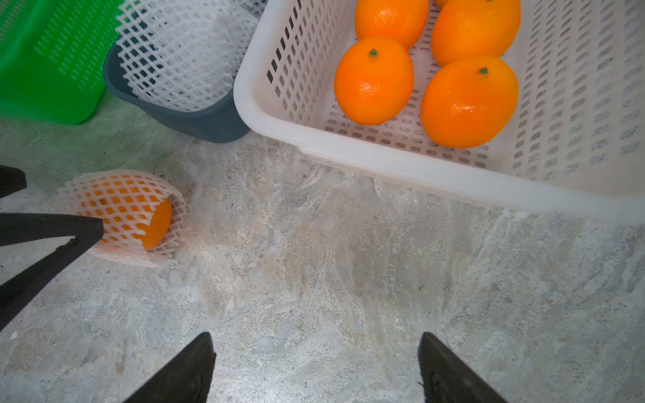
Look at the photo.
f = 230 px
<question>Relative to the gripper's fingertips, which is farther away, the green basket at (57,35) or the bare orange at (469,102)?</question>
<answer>The green basket</answer>
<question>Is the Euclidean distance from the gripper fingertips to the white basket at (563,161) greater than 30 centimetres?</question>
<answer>Nope</answer>
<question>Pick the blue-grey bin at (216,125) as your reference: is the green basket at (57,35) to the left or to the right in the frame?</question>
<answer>Left</answer>
